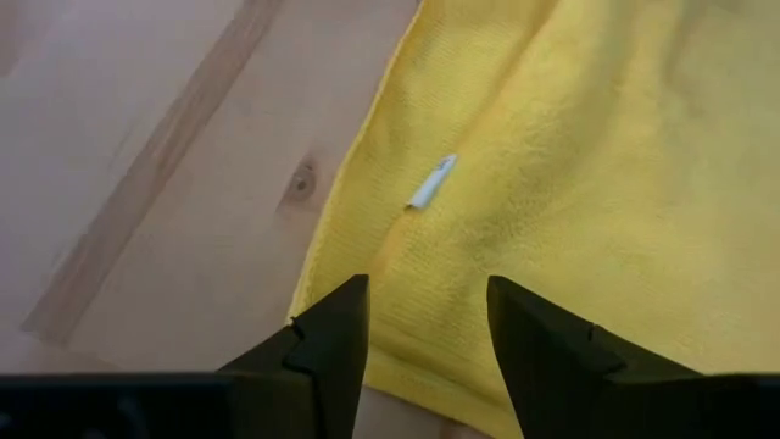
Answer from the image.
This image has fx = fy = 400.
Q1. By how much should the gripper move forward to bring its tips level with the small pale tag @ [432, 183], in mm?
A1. 31 millimetres

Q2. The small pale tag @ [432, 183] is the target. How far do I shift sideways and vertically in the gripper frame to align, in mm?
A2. 3 millimetres to the right and 23 millimetres up

